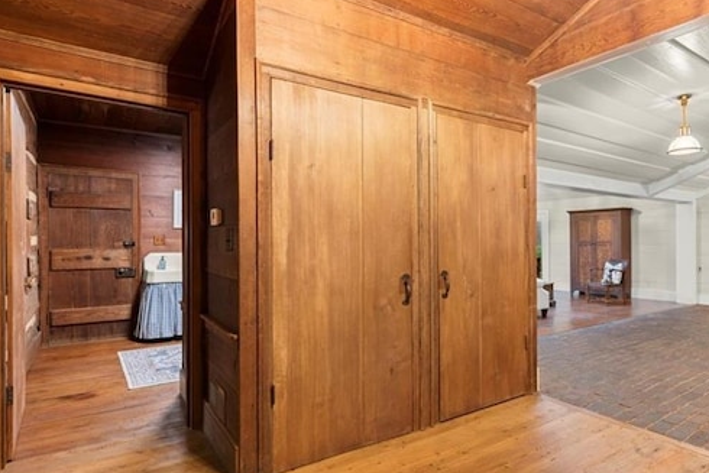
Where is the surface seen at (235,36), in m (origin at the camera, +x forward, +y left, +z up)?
(2.14, 0.55, 0.93)

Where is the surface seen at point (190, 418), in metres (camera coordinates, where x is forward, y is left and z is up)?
(2.82, 1.00, -1.13)

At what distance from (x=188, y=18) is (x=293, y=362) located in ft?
6.15

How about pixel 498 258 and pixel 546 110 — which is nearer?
pixel 498 258

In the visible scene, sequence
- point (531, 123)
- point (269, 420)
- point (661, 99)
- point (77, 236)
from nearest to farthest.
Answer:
point (269, 420)
point (531, 123)
point (661, 99)
point (77, 236)

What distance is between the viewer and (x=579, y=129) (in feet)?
16.2

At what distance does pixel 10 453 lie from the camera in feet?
8.05

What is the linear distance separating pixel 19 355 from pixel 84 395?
77cm

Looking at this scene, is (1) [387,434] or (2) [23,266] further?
(2) [23,266]

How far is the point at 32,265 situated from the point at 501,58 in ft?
14.3

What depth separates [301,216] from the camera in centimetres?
225

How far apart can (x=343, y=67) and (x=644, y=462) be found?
2.55 meters

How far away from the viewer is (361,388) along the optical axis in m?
2.39

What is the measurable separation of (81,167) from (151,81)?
3.10 meters

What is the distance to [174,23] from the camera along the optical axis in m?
2.45

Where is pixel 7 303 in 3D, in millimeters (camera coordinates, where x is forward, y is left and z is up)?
(2480, 1805, -350)

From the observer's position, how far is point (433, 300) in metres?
2.63

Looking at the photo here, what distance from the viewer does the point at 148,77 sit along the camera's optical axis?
273 centimetres

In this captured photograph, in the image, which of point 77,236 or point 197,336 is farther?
point 77,236

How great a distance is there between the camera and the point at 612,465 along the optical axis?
209 cm

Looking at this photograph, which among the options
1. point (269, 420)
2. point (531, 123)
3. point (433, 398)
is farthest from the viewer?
point (531, 123)

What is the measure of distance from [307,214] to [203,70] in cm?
128

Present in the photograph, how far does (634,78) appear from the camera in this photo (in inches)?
144
